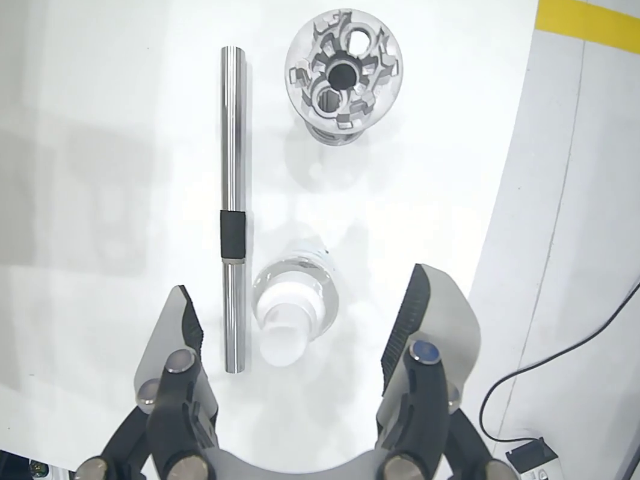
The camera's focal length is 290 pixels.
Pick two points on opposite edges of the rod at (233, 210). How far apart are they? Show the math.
Real span ≈ 23.3 cm
Endpoints: (233, 46), (233, 372)
Span in the image = 372 − 46 = 326 px
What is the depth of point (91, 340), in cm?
24.4
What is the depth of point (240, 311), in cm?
22.3
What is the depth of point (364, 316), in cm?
22.8
